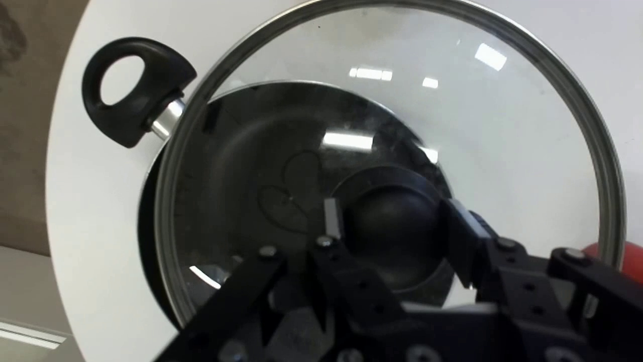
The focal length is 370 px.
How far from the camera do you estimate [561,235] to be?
14.80 inches

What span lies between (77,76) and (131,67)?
0.060 m

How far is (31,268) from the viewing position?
1.175m

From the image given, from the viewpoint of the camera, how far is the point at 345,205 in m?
0.176

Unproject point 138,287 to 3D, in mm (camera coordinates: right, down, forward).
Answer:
(-214, 124, 431)

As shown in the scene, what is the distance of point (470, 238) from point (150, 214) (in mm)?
184

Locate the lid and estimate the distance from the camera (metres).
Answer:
[532,140], 0.360 metres

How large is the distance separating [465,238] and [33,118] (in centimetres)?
138.8

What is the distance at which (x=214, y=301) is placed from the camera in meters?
0.095

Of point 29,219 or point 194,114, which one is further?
point 29,219

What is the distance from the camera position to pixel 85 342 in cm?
45.6

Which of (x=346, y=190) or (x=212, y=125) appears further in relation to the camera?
(x=212, y=125)

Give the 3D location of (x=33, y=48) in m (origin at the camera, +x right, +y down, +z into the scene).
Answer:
(-0.848, -0.395, 1.089)

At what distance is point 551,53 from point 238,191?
0.195m

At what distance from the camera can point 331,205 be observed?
15.6cm

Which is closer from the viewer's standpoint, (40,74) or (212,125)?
(212,125)

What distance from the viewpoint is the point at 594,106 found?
202mm

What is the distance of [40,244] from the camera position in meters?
1.234
